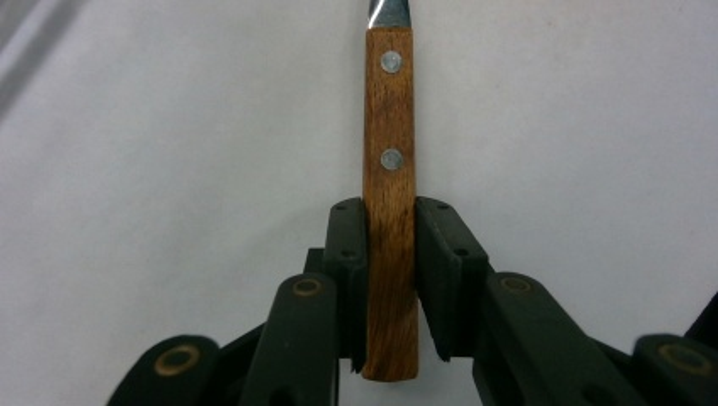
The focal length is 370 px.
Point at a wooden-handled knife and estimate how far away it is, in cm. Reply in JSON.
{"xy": [390, 183], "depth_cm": 8.7}
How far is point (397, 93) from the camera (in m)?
0.09
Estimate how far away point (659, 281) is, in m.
0.11
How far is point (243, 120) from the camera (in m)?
0.11
